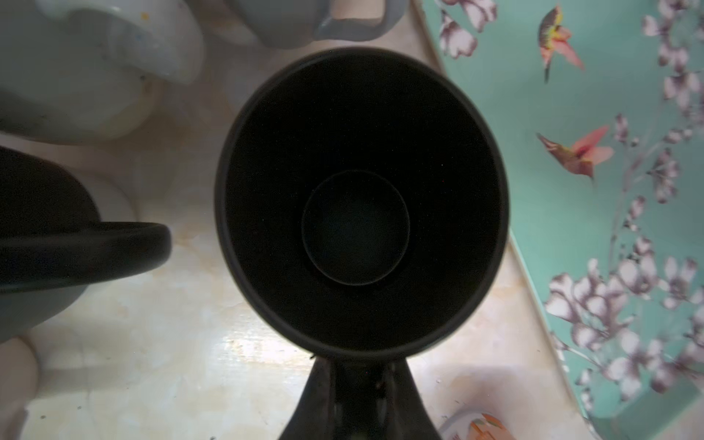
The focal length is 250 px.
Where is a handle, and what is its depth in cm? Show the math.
Position in the image: (108, 251)
Opposite edges: (79, 230), (88, 284)
Size in pixels = sqrt((88 - 79)^2 + (284 - 230)^2) = 55 px
True size: about 1.7 cm
Depth = focal length * true size / size in pixels = 250 * 1.7 / 55 = 7.7 cm
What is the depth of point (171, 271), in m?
0.15
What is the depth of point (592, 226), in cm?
19.9
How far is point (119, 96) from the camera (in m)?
0.11
